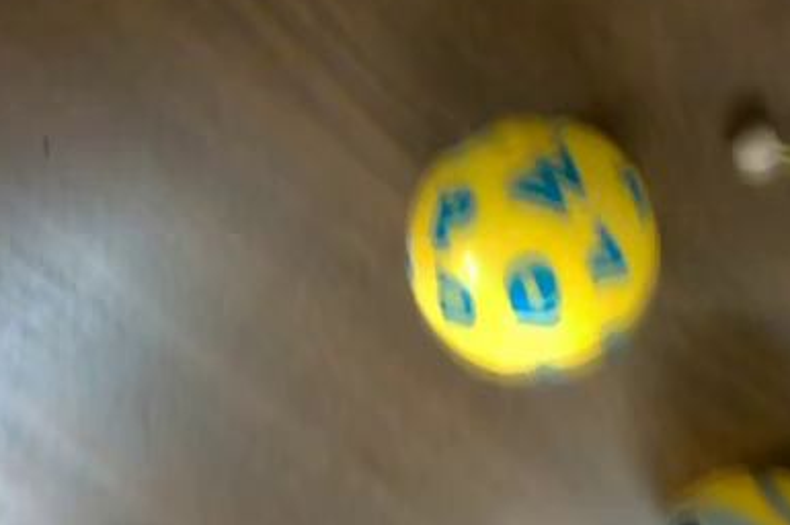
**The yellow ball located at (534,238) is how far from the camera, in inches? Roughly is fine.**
About 6 inches

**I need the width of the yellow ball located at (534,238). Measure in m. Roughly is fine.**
About 0.06 meters

